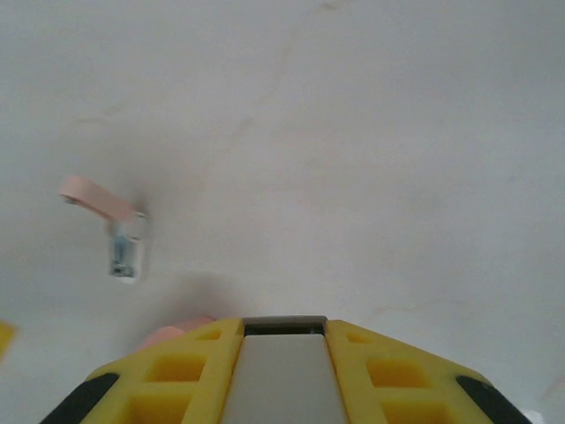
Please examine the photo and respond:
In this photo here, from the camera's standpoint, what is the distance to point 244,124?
0.264 metres

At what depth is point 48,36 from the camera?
0.335 m

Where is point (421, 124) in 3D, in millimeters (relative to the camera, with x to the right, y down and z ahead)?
(90, -56, 220)

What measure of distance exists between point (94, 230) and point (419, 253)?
0.285m

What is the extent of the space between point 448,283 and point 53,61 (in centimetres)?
39.8

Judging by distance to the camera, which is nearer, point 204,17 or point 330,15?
point 330,15

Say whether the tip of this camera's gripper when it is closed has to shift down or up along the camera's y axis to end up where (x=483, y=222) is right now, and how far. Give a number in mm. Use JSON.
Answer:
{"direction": "up", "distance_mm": 27}

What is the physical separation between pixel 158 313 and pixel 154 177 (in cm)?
11.8

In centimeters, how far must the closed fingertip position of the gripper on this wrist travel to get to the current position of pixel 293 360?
2.2

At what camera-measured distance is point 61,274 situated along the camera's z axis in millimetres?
346

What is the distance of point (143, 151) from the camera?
30.1cm

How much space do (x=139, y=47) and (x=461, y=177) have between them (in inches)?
10.83

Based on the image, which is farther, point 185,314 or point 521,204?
point 185,314

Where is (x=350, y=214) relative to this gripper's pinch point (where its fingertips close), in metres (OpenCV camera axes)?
(0.046, -0.032, 0.145)

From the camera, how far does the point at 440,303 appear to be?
22.1 cm

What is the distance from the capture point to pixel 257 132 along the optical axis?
0.261 metres

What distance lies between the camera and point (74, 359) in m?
0.345

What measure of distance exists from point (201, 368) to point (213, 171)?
0.717 ft

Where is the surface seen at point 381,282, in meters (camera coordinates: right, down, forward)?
(0.068, 0.047, 0.234)

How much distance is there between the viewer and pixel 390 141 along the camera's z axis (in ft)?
0.745

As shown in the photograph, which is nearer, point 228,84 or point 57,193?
point 228,84

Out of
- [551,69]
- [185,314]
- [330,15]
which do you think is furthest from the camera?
[185,314]

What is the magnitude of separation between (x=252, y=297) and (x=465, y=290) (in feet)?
0.490

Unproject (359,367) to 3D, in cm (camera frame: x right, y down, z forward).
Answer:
(1.5, 3.0, 6.6)

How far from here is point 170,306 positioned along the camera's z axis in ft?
0.979

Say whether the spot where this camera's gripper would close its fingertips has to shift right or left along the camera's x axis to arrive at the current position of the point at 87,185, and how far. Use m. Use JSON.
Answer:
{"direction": "left", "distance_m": 0.137}

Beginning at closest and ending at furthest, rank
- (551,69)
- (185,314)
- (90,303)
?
(551,69), (185,314), (90,303)
